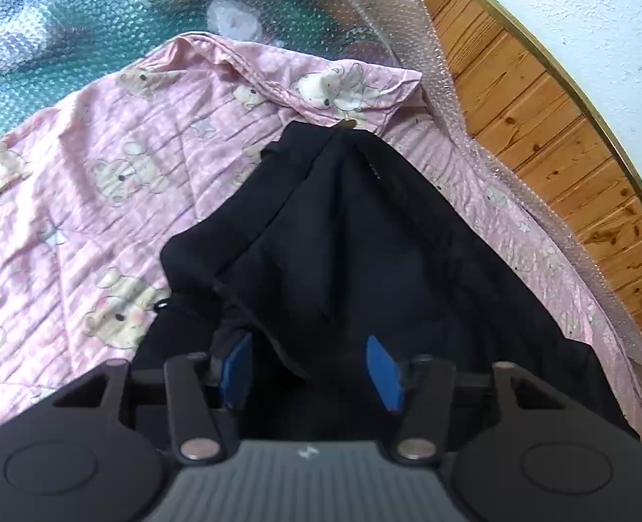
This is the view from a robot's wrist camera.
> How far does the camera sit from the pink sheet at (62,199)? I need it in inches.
About 9.5 inches.
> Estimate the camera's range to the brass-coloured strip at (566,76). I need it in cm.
About 40.9 centimeters.
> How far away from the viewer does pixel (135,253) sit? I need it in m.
About 0.260 meters.
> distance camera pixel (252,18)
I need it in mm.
About 432 millimeters.
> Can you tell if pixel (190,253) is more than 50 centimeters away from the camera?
No.
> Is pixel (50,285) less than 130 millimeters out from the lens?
No.
